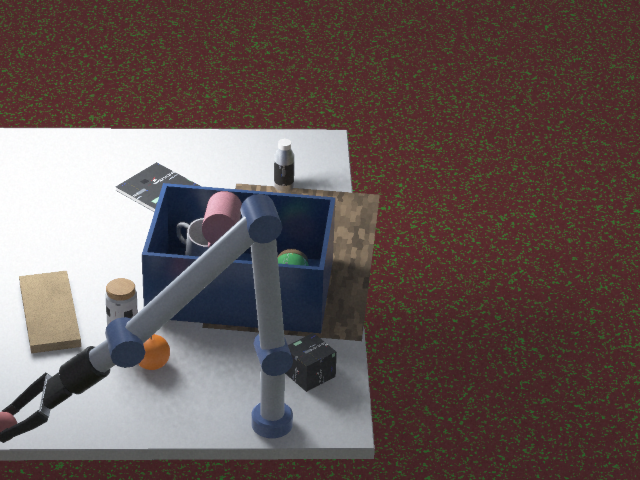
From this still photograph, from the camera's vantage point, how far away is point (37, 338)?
363.8 centimetres

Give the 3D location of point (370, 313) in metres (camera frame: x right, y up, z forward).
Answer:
(0.142, -0.206, 4.919)

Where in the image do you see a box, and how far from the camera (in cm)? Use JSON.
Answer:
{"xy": [311, 362], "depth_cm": 352.9}

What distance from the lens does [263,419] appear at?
3441 mm

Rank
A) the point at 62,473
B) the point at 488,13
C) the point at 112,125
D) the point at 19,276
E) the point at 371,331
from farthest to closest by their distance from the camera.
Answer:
the point at 488,13
the point at 112,125
the point at 371,331
the point at 62,473
the point at 19,276

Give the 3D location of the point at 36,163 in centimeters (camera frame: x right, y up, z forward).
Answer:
(-67.7, 18.3, 418.3)

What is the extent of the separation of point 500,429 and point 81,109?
1936 mm

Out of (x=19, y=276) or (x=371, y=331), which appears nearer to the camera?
(x=19, y=276)

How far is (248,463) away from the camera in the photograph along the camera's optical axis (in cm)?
442.7

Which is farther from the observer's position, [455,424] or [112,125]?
[112,125]

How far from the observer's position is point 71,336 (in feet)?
11.962

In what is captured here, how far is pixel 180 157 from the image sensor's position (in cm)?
422.1

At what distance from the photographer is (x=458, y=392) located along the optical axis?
466.4 centimetres

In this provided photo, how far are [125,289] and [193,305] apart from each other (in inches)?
6.86

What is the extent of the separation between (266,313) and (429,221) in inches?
81.02

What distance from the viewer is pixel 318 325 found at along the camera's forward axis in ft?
12.131

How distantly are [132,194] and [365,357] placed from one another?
30.06 inches

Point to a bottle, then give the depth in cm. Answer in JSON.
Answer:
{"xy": [284, 166], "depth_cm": 407.9}

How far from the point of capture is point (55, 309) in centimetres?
371.5
